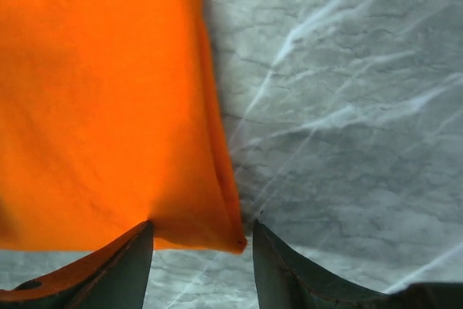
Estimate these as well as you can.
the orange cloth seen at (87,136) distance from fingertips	0.067 m.
